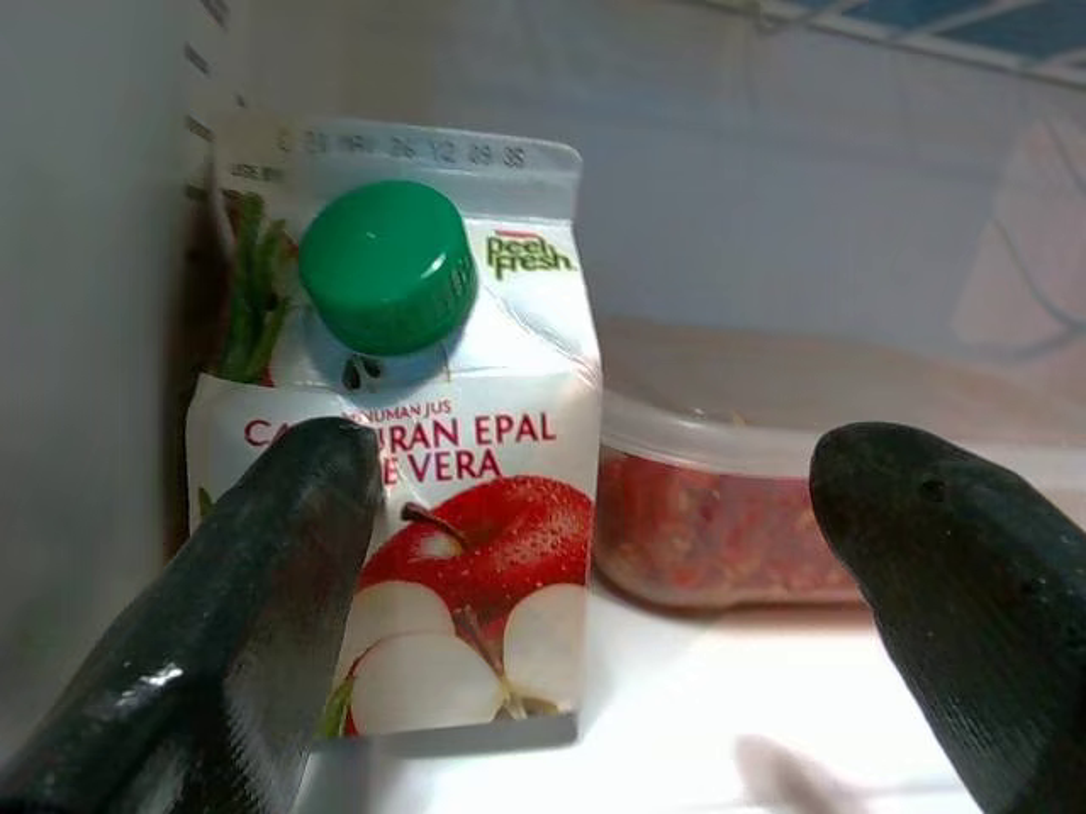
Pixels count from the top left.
If I'm looking through this camera, how far away is the green cap? Answer: About 92 mm.
Tell me how wide the green cap is. Answer: About 23 mm.
